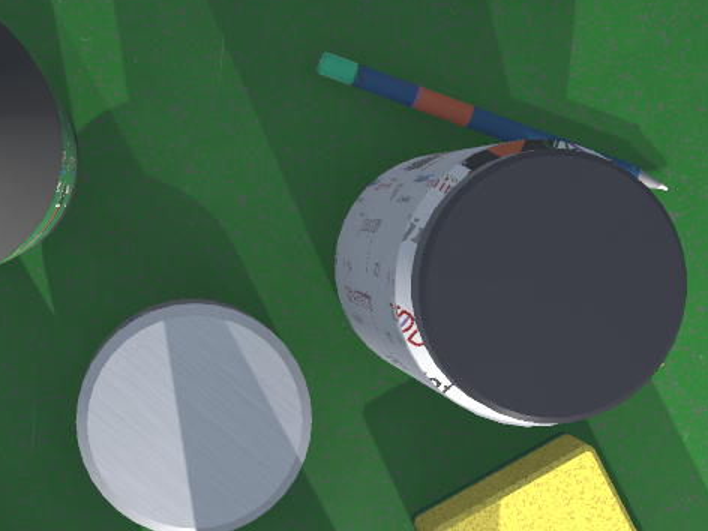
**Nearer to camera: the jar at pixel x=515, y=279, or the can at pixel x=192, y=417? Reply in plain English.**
The jar is nearer.

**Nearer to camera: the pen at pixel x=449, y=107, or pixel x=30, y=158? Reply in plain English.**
Pixel x=30, y=158 is nearer.

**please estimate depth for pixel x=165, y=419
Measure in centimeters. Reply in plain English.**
About 52.9 cm.

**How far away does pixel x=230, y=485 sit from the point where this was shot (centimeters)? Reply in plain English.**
About 53.4 cm from the camera.

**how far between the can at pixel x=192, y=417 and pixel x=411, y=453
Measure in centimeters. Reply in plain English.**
About 9.6 cm apart.

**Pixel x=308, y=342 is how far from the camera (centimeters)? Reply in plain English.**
Close to 57.1 cm.

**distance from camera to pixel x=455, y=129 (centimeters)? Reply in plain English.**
The depth is 57.6 cm.

